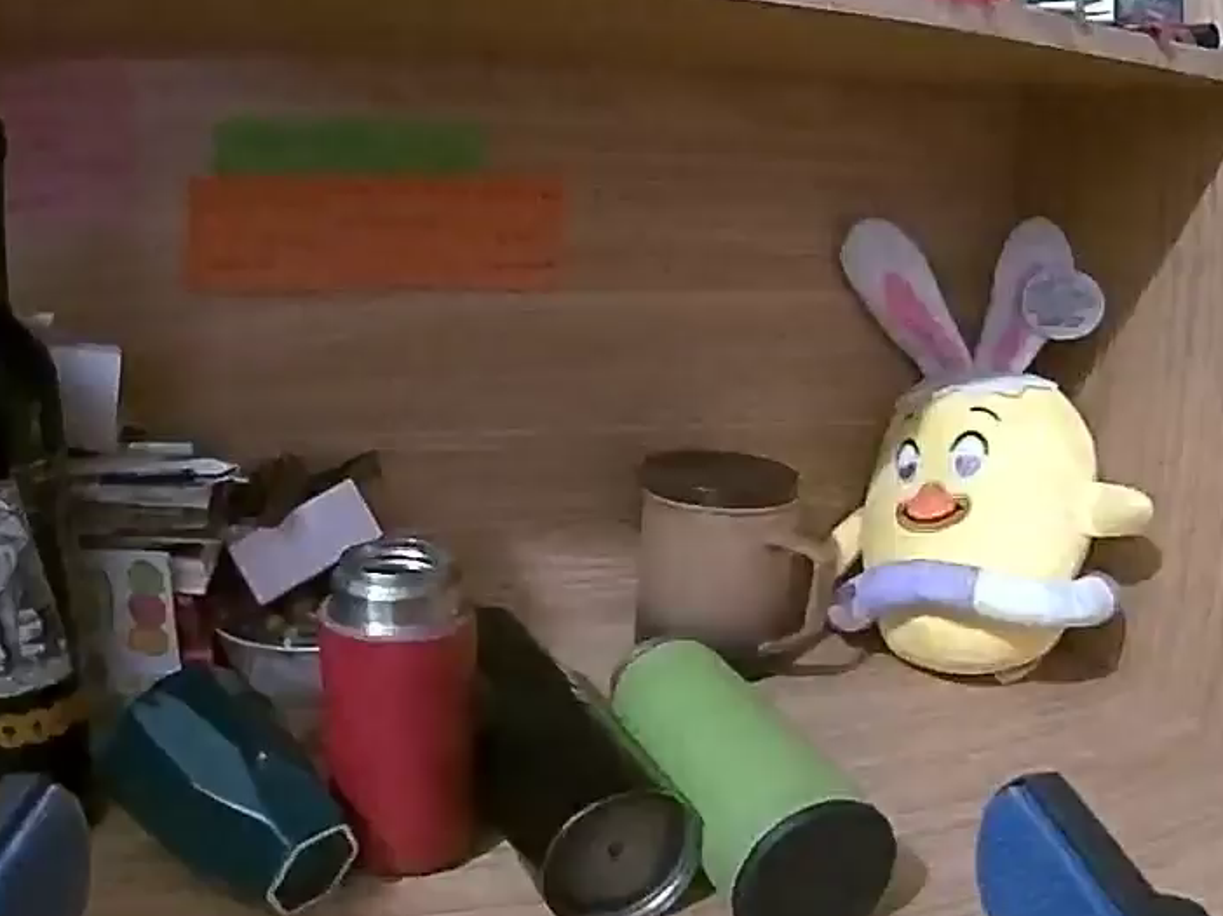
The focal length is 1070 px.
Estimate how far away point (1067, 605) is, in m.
0.516
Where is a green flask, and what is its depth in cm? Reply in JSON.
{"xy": [753, 791], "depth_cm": 37.4}
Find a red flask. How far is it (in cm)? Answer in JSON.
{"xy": [392, 711], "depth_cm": 38.7}
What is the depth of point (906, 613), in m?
0.571
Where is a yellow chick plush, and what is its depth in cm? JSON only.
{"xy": [986, 558], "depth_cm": 54.3}
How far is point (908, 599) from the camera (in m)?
0.555
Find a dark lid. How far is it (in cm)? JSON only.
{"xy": [722, 476], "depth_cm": 59.5}
